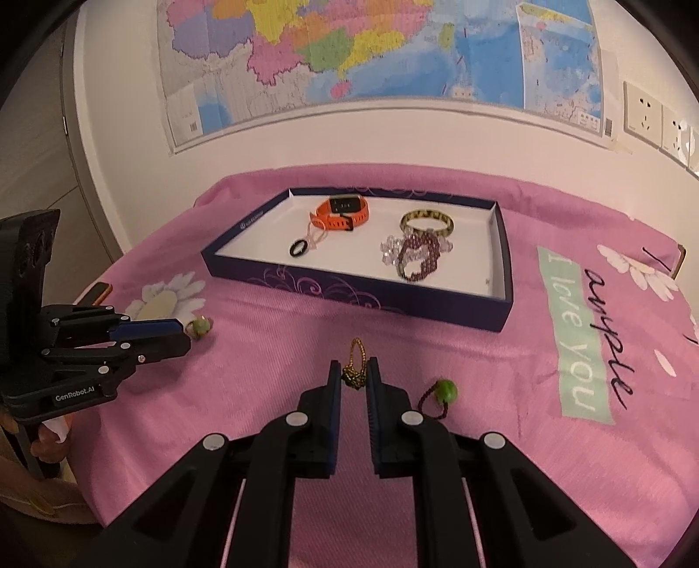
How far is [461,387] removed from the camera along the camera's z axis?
149 millimetres

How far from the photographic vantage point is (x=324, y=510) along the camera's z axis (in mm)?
105

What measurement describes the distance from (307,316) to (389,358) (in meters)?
0.08

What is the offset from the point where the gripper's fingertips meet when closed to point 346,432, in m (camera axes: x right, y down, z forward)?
(-0.004, 0.037, 0.009)

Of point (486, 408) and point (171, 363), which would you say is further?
point (171, 363)

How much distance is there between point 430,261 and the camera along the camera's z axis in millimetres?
233

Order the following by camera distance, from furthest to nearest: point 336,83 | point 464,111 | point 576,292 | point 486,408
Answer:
point 336,83 > point 464,111 > point 576,292 > point 486,408

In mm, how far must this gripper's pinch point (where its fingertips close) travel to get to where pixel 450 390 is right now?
57

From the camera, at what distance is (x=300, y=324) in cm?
20.6

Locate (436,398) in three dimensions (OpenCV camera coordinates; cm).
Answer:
(5.0, 5.7, 14.6)

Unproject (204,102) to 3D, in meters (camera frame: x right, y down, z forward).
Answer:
(-0.324, -0.441, 0.402)

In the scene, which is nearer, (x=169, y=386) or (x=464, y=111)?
(x=169, y=386)

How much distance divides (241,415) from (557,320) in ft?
0.81

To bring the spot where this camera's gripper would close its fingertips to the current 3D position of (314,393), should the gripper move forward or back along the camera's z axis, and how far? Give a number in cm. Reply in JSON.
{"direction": "back", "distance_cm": 3.8}

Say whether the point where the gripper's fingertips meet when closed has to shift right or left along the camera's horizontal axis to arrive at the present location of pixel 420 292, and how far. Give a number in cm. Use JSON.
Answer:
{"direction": "right", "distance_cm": 4.7}

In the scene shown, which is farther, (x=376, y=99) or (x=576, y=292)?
(x=376, y=99)

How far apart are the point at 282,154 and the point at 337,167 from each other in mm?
125

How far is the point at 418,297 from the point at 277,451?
14.6 centimetres

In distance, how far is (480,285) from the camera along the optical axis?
21.4 cm

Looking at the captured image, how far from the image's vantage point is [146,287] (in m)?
0.28

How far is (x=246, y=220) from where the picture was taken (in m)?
0.31

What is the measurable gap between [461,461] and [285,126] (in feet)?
1.71

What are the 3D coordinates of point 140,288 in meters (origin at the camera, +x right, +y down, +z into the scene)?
(-0.285, -0.019, 0.280)

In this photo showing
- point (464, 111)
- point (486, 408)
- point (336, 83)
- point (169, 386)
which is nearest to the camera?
point (486, 408)

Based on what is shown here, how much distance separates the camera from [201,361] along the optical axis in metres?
0.19

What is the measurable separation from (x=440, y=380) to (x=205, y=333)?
190mm

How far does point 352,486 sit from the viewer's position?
0.375 ft
